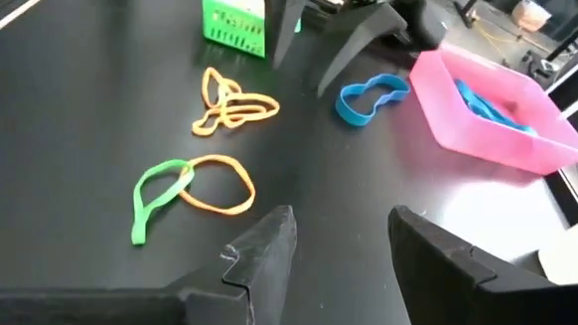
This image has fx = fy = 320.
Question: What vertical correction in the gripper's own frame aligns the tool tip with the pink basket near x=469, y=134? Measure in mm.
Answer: 53mm down

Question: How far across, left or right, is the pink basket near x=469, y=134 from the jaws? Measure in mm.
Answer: 190mm to the right

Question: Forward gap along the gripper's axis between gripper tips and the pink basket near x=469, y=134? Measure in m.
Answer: Roughly 0.315m

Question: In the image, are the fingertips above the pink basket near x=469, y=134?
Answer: No

